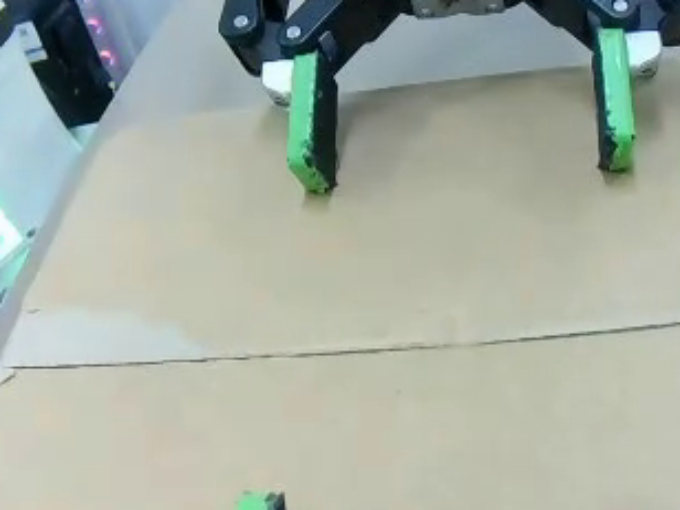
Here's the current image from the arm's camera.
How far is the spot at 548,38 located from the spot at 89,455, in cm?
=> Estimated: 40.8 centimeters.
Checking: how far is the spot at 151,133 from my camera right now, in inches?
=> 10.8 inches from the camera.
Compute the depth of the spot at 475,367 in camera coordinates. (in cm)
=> The spot at 475,367 sits about 17.1 centimeters away.
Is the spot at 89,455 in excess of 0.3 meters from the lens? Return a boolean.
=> False
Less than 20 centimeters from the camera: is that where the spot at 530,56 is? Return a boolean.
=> False
